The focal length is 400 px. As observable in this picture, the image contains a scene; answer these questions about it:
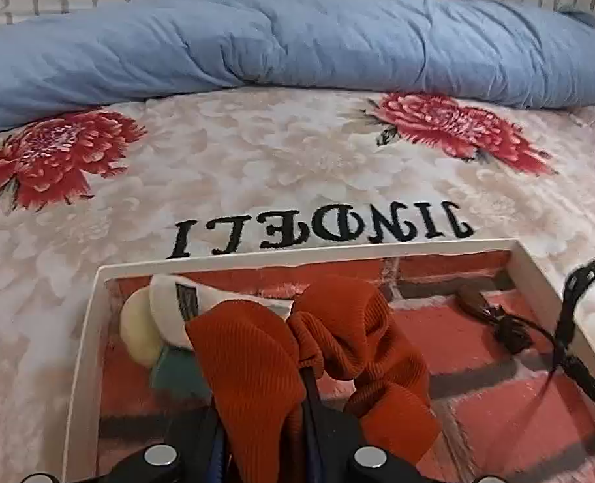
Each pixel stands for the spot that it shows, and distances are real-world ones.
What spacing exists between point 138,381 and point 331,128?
0.398m

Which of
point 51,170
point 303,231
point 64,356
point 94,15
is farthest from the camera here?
point 94,15

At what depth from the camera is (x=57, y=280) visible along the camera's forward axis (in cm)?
27.9

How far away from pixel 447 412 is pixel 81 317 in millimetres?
254

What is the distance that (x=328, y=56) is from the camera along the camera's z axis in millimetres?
592

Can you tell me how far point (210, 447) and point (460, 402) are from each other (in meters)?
0.200

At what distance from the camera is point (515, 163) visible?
1.587 ft

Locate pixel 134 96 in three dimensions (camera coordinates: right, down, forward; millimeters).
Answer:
(-249, -233, 566)

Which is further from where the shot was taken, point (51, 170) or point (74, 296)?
point (51, 170)

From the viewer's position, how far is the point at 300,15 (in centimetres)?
60.3

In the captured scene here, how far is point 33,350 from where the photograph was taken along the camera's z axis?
22.6cm

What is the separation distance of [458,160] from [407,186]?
0.103 meters

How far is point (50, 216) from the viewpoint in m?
0.344

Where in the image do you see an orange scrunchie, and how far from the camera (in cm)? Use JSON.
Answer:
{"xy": [249, 388], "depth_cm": 9.2}

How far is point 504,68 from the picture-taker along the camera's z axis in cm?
63.1

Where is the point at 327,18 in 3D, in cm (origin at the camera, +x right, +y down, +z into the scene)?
(5.7, -38.0, 61.0)

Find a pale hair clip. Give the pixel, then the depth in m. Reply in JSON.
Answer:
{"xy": [167, 310], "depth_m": 0.211}

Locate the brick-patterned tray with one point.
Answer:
(584, 323)

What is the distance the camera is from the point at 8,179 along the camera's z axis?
1.301 feet

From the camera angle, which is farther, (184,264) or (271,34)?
(271,34)
